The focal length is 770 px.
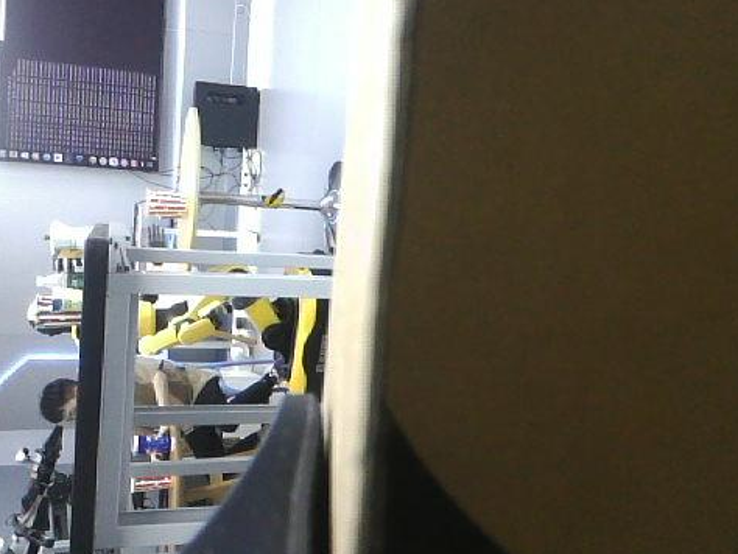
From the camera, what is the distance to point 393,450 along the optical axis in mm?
96

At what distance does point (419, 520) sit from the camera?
0.269 ft

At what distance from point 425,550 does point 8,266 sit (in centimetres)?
620.2

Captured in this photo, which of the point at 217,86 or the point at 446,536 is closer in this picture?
the point at 446,536

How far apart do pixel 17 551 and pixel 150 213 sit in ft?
10.184

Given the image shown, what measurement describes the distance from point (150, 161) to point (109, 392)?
3827mm

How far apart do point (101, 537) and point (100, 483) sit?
0.188 m

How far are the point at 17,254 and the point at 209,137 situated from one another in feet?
5.519

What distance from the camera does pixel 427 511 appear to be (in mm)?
84

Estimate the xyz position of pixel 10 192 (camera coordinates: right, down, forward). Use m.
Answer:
(-2.658, -0.630, 5.585)

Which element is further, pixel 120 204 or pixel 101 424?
pixel 120 204

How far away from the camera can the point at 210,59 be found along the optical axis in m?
5.905

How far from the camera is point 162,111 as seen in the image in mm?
5843

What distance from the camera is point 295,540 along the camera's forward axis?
0.078m

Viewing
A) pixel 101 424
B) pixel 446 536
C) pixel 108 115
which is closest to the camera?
pixel 446 536

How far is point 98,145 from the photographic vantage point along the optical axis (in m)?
5.732

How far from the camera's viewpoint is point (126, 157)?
5.793m

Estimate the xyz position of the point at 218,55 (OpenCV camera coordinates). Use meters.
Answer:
(-1.175, -1.740, 5.921)

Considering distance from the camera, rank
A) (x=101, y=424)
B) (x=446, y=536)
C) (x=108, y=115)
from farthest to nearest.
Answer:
1. (x=108, y=115)
2. (x=101, y=424)
3. (x=446, y=536)

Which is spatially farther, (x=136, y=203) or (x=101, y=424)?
(x=136, y=203)

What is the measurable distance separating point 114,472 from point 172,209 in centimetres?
358.3

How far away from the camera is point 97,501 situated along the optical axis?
95.58 inches

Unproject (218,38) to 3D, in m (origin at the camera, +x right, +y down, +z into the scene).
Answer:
(-1.172, -1.869, 5.905)
